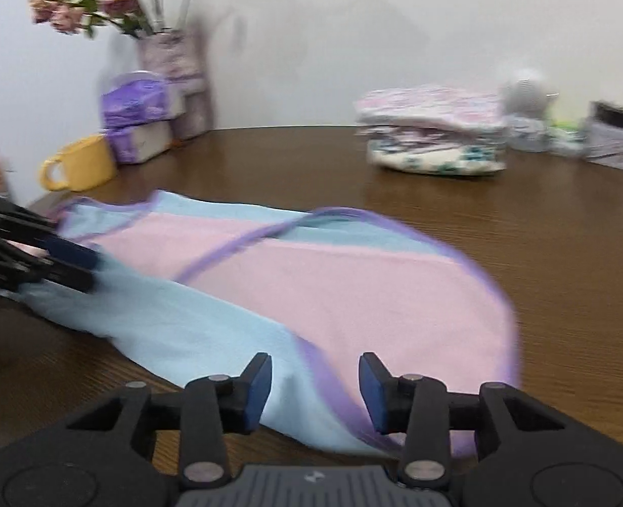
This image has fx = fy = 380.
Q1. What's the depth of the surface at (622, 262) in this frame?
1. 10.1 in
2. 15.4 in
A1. 1

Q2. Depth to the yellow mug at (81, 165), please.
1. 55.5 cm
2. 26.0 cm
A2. 1

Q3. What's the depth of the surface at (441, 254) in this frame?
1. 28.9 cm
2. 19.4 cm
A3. 1

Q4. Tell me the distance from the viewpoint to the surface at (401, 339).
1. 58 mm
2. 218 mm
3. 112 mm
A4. 2

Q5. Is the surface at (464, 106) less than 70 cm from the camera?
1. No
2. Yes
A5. 2

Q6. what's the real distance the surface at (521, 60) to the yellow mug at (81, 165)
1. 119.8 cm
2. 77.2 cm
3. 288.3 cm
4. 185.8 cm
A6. 2

